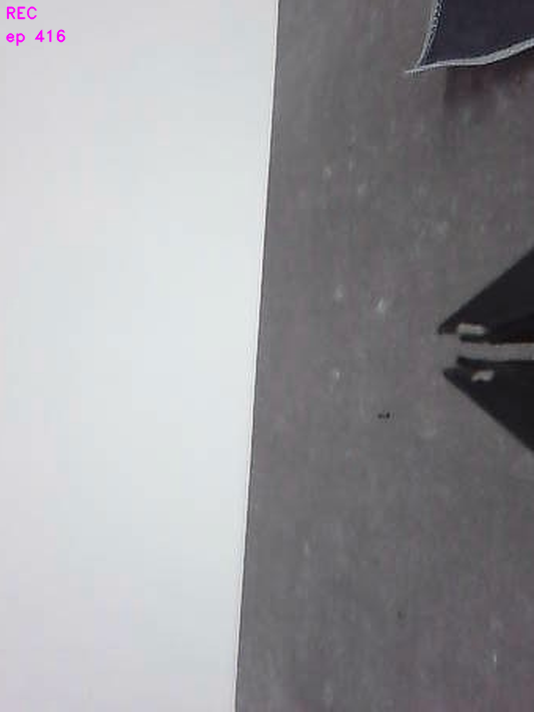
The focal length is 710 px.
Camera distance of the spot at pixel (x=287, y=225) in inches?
27.8

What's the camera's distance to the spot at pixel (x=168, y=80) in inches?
28.6

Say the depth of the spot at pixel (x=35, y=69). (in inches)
26.7

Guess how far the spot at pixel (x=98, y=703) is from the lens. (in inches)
27.0

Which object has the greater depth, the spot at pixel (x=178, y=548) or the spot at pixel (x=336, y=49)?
spot at pixel (x=178, y=548)

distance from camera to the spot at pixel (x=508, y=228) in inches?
14.8

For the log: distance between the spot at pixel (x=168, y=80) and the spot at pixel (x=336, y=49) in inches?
7.6

